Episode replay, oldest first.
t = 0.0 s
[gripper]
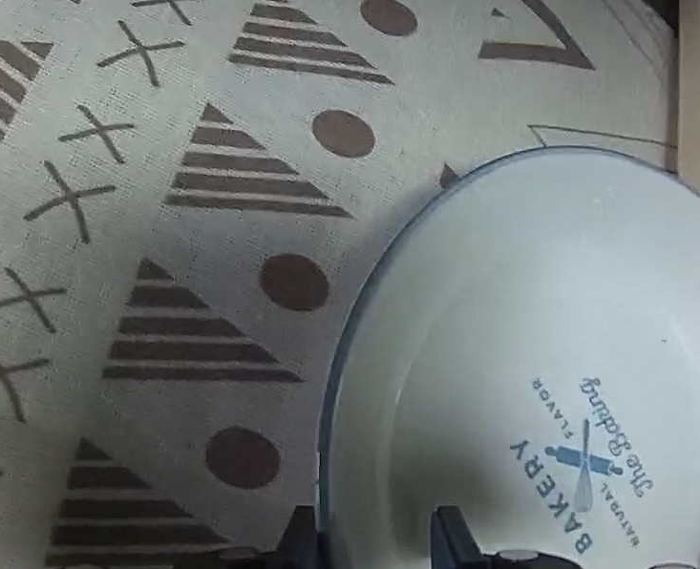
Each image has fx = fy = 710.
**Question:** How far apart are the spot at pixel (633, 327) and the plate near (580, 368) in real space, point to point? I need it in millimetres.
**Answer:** 21

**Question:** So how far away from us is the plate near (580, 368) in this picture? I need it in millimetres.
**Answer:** 189

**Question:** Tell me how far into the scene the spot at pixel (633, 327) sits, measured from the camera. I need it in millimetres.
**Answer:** 192

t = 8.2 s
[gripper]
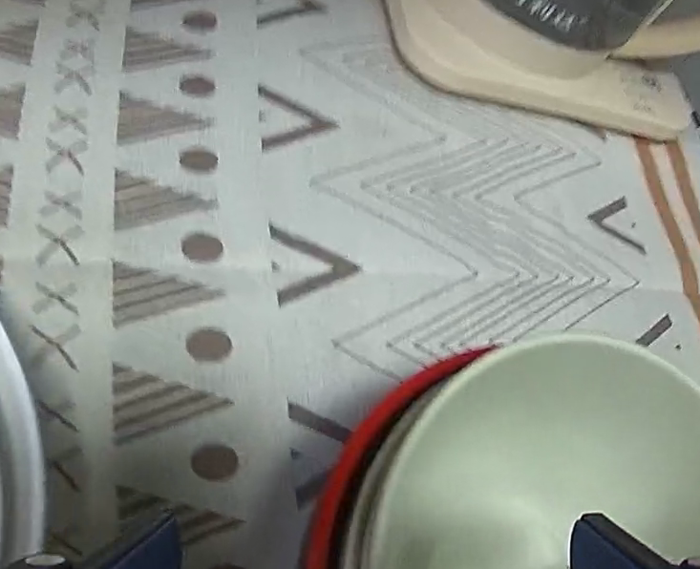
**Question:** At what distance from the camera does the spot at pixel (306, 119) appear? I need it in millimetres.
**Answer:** 340

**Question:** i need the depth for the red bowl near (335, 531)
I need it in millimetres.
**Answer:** 178

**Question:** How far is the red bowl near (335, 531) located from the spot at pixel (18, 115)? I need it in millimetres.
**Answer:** 226

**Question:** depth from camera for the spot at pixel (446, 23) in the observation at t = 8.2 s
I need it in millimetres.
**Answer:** 375

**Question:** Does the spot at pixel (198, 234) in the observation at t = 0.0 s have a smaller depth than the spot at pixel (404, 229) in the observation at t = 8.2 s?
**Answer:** yes

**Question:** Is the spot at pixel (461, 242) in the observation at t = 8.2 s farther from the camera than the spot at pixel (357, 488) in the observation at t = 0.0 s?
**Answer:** yes

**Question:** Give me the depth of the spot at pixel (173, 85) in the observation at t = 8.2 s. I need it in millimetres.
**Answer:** 321

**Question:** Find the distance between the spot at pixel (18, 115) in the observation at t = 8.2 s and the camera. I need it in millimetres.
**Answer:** 284

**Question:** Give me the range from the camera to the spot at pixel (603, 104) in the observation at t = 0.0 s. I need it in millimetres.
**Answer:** 223

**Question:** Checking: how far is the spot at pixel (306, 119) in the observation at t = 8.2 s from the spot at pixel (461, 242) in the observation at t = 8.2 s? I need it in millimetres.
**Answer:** 95

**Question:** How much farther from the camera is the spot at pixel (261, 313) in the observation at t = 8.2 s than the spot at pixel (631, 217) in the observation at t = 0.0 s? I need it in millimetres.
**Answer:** 99

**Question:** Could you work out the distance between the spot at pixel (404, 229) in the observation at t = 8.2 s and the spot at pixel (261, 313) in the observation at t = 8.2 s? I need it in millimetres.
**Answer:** 84

